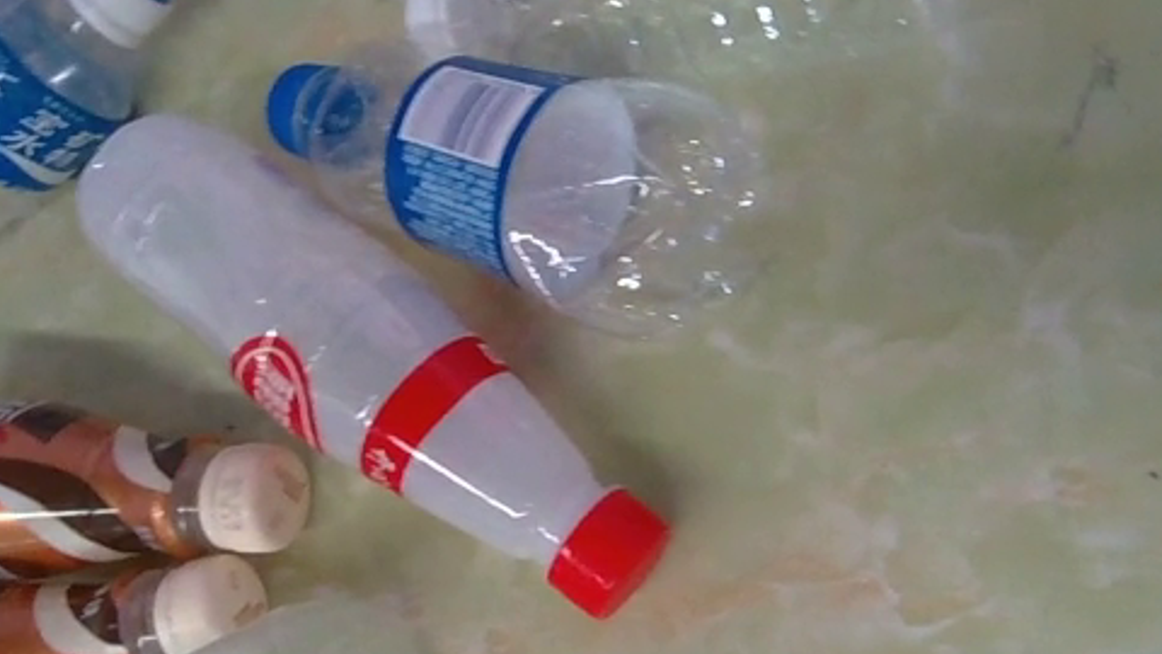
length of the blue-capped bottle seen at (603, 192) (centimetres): 12.5
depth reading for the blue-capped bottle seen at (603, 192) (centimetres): 22.1
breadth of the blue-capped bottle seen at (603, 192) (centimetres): 5.2
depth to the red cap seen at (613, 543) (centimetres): 22.9
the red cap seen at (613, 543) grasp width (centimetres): 2.9
